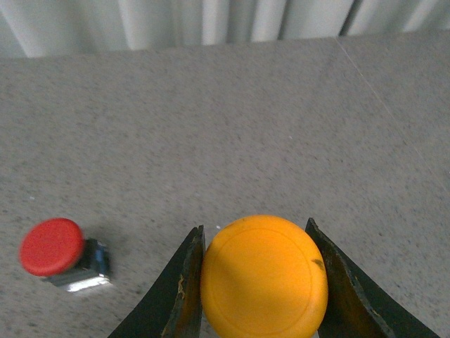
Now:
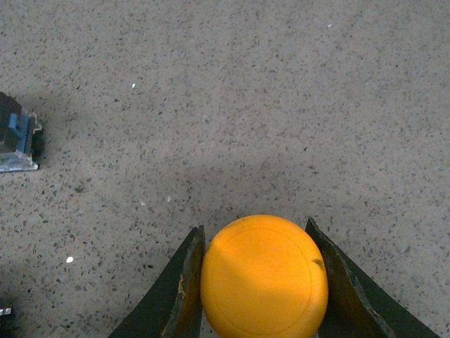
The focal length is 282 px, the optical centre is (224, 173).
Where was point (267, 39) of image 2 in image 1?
[248, 154]
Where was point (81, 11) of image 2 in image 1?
[116, 155]
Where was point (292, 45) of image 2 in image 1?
[267, 156]
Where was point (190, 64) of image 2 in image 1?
[198, 184]
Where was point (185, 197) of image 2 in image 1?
hidden
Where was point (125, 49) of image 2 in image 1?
[152, 180]
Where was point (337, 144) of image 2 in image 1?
hidden
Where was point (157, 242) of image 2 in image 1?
hidden
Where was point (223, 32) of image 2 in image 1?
[217, 155]
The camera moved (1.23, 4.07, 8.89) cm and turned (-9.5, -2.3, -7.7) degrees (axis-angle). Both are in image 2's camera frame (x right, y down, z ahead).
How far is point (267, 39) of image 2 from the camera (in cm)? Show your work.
Same point in image 1: (248, 154)
Lens distortion: small
Without the rotation = (248, 154) rotated by (9.5, 2.3, 7.7) degrees = (266, 110)
Disparity in y = 110 - 39 = 71 px
Pixels from centre = 110 - 173 = -63 px
Depth = (focal length · move down - pixels from centre · move ahead) / disparity = (282 · 4.07 - (-63) · 8.89) / 71 = (1147.74 - (-560.07)) / 71 = 1707.81 / 71 = 24.1 cm
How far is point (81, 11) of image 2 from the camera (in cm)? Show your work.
Same point in image 1: (116, 155)
Lens distortion: small
Without the rotation = (116, 155) rotated by (9.5, 2.3, 7.7) degrees = (132, 94)
Disparity in y = 94 - 11 = 83 px
Pixels from centre = 94 - 173 = -79 px
Depth = (focal length · move down - pixels from centre · move ahead) / disparity = (282 · 4.07 - (-79) · 8.89) / 83 = (1147.74 - (-702.31)) / 83 = 1850.05 / 83 = 22.3 cm
